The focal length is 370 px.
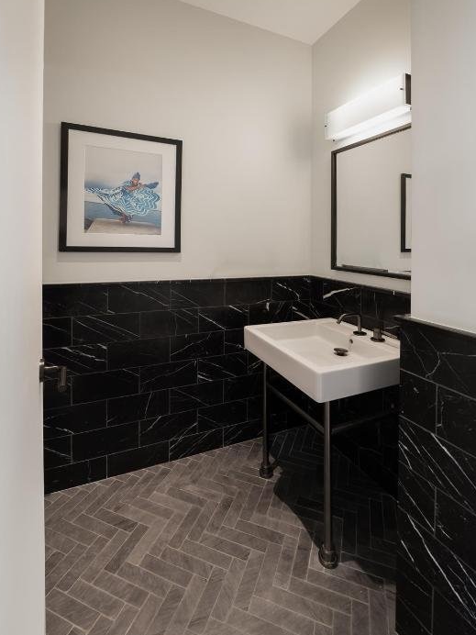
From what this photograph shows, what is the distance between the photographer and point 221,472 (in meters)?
2.53

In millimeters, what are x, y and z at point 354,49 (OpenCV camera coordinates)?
(776, -1788, 2418)

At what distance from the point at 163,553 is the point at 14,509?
1268mm

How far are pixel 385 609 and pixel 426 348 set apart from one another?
1.15 meters

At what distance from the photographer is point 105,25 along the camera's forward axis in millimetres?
2243

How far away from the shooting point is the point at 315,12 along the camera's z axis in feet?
8.12

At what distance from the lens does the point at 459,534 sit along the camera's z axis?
1.19m

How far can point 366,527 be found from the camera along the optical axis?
80.1 inches

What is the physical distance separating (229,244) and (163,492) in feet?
5.65

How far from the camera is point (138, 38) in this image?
2333 mm

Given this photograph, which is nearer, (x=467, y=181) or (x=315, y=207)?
(x=467, y=181)

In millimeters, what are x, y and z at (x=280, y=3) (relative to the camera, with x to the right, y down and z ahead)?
(278, -2067, 2389)

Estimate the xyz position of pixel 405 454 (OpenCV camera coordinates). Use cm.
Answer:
(65, 53, 143)

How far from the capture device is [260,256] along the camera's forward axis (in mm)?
2833

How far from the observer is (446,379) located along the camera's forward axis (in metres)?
1.23

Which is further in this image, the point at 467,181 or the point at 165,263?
the point at 165,263

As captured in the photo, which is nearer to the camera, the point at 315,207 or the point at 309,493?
the point at 309,493

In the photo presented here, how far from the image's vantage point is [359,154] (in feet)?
7.94

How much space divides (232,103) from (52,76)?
1152 millimetres

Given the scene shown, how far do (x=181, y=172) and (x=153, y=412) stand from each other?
1.65 meters

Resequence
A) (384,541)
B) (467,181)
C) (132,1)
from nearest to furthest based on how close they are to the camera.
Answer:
(467,181)
(384,541)
(132,1)

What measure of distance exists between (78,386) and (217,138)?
1928mm

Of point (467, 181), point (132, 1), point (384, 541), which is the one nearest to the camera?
point (467, 181)
